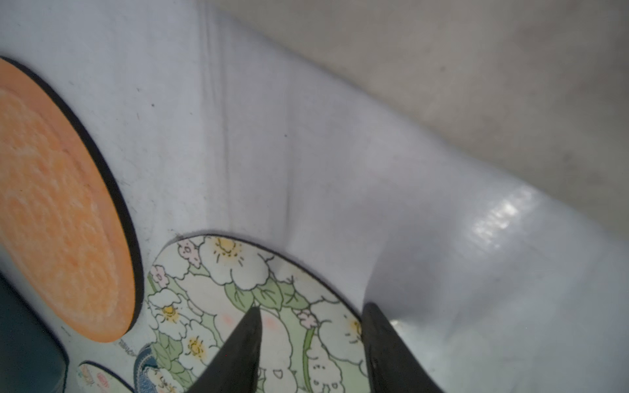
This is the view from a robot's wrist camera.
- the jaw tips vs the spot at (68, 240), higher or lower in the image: Lower
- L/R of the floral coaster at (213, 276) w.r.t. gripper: Left
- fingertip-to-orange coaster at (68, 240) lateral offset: Left by 18.2 cm
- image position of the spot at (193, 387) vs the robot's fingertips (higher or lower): Lower
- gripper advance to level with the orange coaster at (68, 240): 6.8 cm
